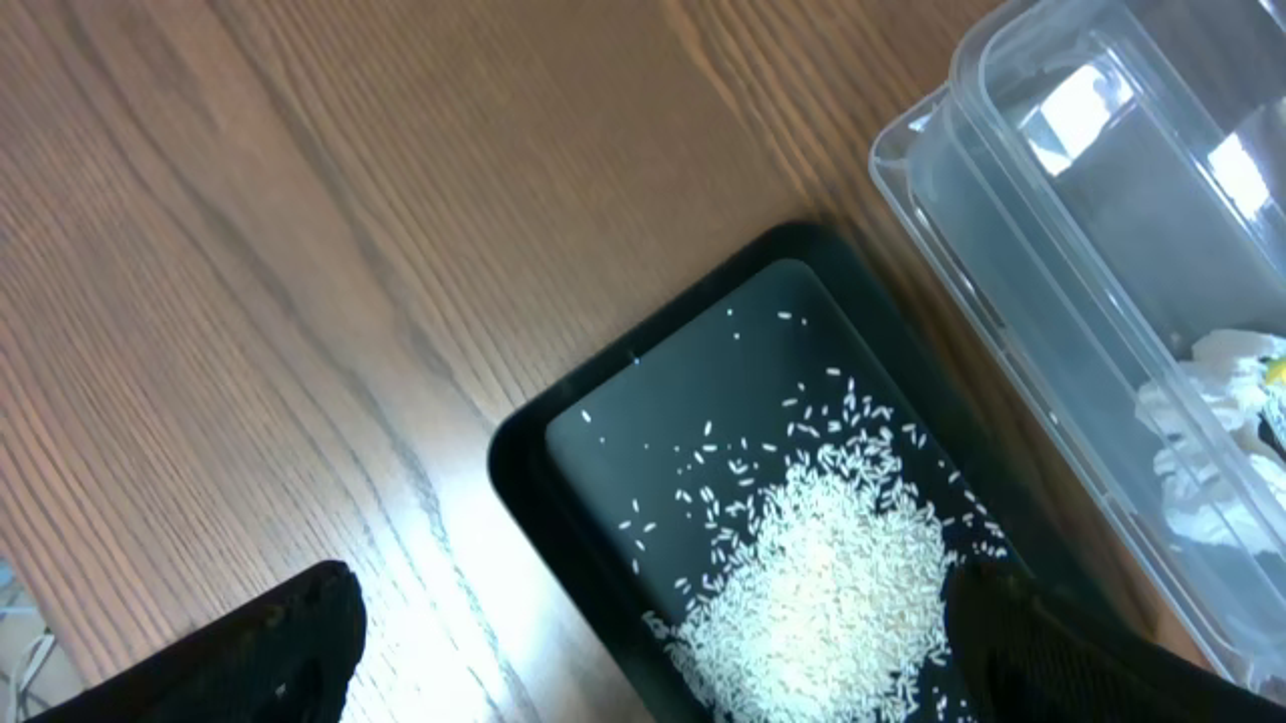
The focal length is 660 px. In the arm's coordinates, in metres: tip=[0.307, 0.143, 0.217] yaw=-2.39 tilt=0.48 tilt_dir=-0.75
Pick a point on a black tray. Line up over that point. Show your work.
Black tray: pixel (595, 448)
Going straight down, the gripper lands at: (660, 443)
Offset right in the image ≈ -0.032 m
Offset up in the image ≈ -0.003 m
Image right, in the arm's axes = (cos(yaw), sin(yaw)) = (cos(-2.39), sin(-2.39)) = (-0.731, -0.683)
Image up, in the arm's axes = (-sin(yaw), cos(yaw)) = (0.683, -0.731)
Move = offset right × image right + offset up × image up = -0.032 × (-0.731, -0.683) + (-0.003) × (0.683, -0.731) = (0.021, 0.024) m
New position = tip + move = (0.307, 0.143) + (0.021, 0.024) = (0.328, 0.167) m
Distance to move = √(0.021² + 0.024²) = 0.032 m
Lined up already (within 0.02 m)? 0.032 ≥ 0.02, so no
